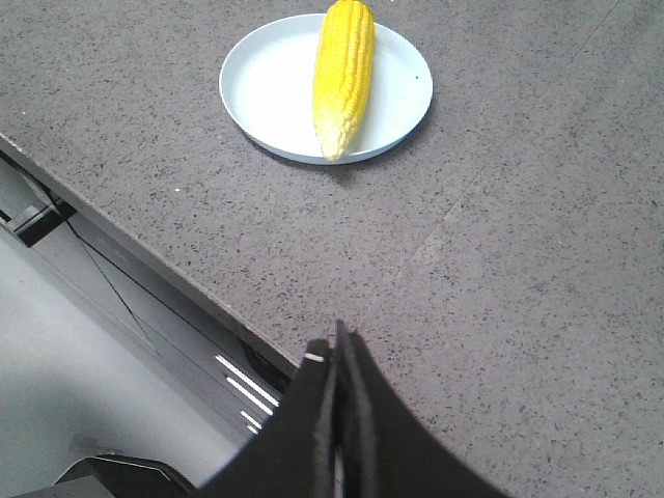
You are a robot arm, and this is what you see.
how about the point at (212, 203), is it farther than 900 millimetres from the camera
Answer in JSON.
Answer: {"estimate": false}
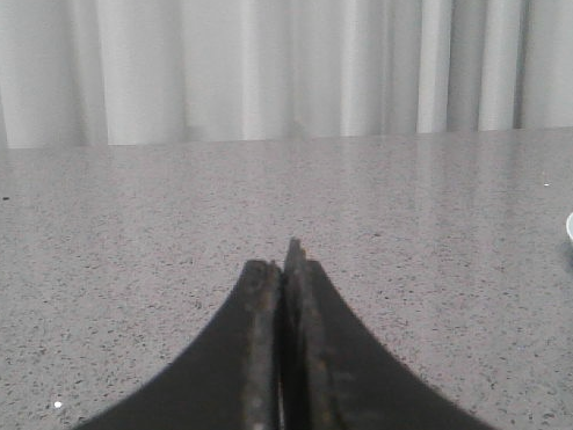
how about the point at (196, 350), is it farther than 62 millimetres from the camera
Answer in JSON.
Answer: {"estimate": true}
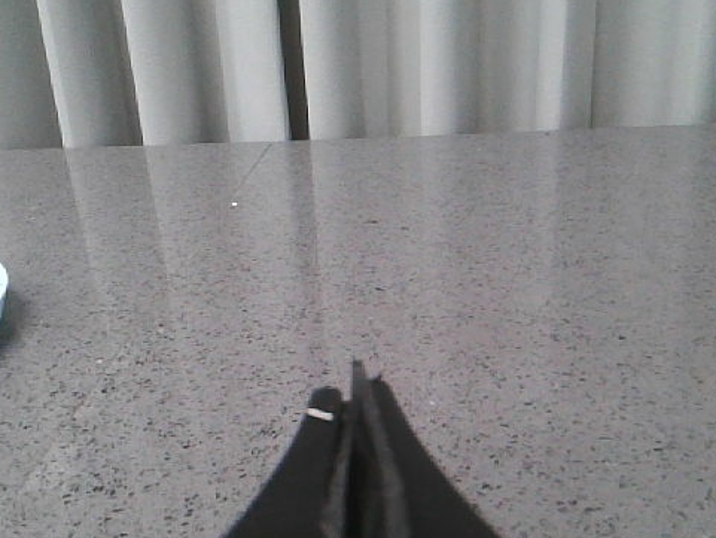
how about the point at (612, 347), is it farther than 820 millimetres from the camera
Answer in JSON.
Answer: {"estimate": false}
